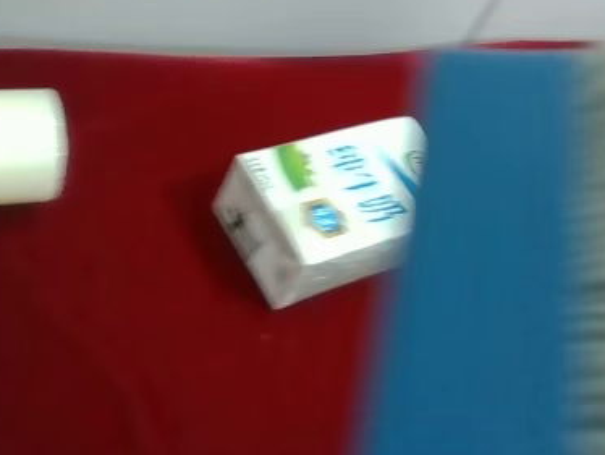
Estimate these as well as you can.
How big is the gap between the gripper tips and the small carton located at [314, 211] (centimetres)? Just the number.
Answer:
32.8
